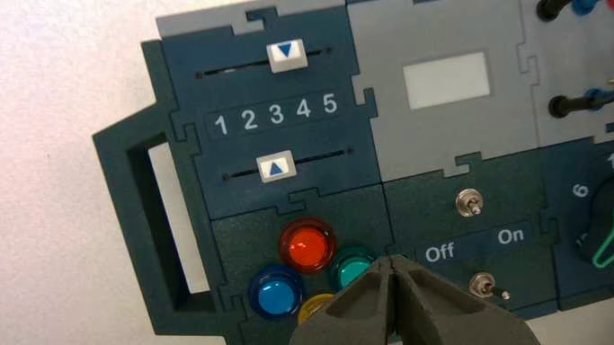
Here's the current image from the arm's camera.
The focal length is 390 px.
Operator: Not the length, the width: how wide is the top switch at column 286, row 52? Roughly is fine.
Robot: approx. 2 centimetres
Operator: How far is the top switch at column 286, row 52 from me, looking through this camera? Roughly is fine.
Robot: approx. 20 centimetres
